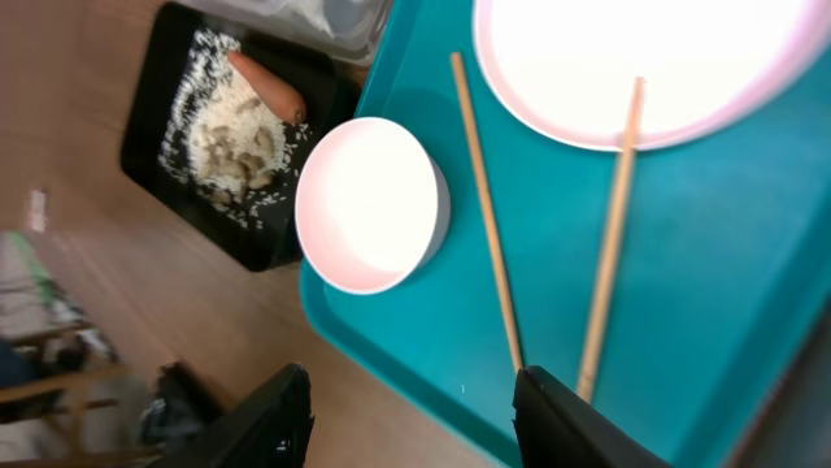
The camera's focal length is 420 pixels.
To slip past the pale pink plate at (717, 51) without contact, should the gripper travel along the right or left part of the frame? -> Left
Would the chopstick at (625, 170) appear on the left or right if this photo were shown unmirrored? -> Right
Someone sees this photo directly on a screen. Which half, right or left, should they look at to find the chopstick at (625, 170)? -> Right
